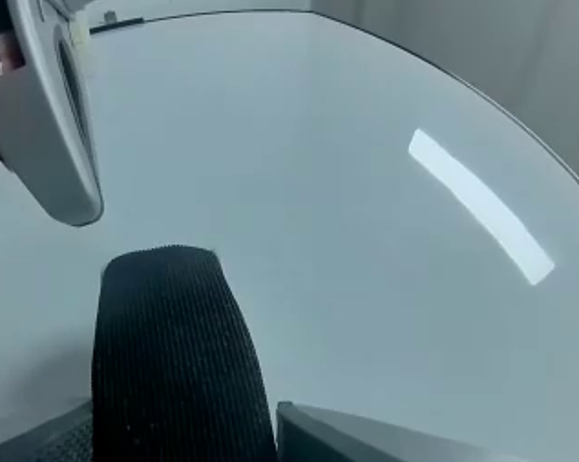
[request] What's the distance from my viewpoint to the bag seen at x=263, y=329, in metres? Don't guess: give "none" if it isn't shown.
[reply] none
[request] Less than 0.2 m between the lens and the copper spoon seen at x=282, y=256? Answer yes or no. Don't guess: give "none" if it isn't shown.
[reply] none
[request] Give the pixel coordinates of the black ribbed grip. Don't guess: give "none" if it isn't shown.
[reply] x=183, y=397
